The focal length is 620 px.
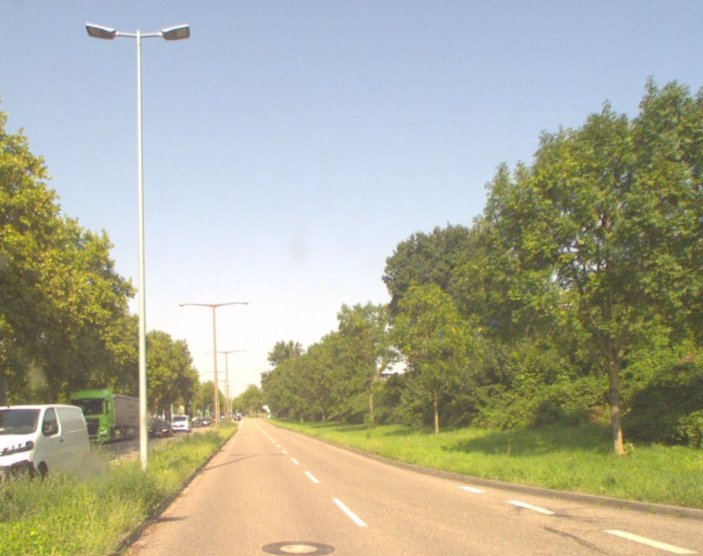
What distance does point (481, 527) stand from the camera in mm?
8790

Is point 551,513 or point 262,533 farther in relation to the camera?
point 551,513

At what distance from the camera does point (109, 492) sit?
8666 millimetres

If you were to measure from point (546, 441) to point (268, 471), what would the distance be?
9043 mm

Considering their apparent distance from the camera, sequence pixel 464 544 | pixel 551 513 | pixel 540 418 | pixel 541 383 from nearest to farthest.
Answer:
1. pixel 464 544
2. pixel 551 513
3. pixel 540 418
4. pixel 541 383

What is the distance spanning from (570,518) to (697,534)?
172 cm

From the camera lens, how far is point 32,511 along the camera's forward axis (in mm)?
6618

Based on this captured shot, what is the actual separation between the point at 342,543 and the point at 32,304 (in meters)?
23.2

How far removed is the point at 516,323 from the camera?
50.0ft

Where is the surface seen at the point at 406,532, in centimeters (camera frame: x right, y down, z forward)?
(74, 339, 819)

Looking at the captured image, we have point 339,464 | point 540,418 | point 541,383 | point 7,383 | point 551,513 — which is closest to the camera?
point 551,513

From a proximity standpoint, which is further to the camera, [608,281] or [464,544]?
[608,281]

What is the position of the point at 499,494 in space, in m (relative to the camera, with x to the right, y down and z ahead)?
(3.11, 4.56, 13.31)

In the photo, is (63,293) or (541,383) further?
(541,383)

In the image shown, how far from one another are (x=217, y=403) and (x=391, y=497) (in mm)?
35331

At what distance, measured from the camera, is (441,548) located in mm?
7145

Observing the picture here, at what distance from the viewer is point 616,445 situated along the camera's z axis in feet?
52.3

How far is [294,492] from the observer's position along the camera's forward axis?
42.3 ft

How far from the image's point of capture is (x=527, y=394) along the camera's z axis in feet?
97.3

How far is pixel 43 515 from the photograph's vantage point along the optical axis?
5.80m

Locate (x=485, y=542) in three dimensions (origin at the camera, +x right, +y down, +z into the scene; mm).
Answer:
(1655, 3244, 7652)

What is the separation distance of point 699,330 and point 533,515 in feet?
21.4

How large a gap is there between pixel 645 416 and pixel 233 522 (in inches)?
590
